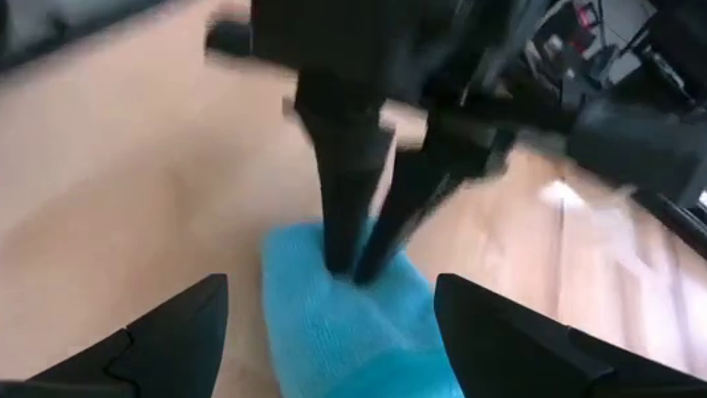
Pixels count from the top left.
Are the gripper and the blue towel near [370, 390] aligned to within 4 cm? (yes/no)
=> no
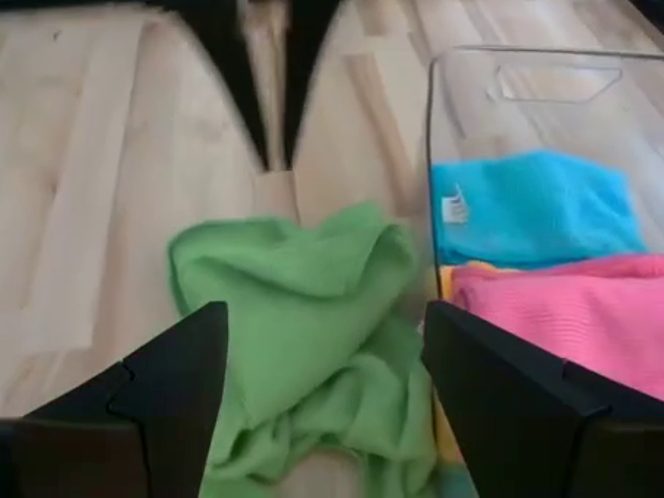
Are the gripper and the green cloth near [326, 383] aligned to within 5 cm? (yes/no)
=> no
